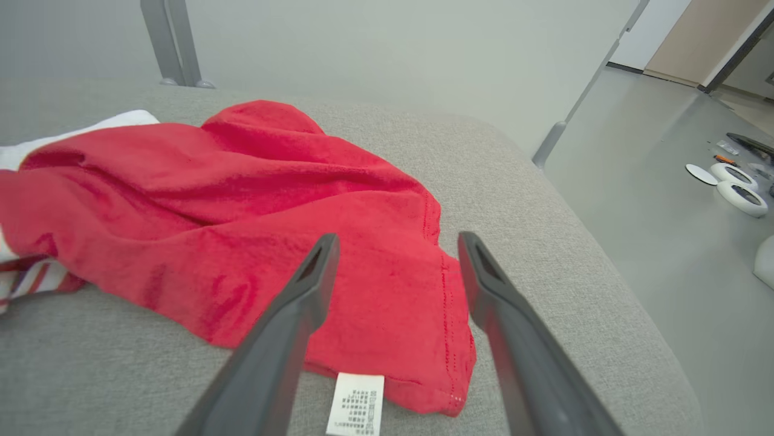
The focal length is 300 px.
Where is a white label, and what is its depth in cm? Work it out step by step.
Location: (356, 412)
Edges: (332, 403), (382, 407)
Size in pixels = √((382 - 332)² + (407 - 403)²) = 50 px
Actual size ≈ 2.5 cm
Depth = focal length × actual size / size in pixels = 300 × 2.5 / 50 = 15.0 cm
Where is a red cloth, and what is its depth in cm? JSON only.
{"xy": [241, 200], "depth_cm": 21.0}
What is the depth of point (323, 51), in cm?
62.7
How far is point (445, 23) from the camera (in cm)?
62.8
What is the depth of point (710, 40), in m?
2.58
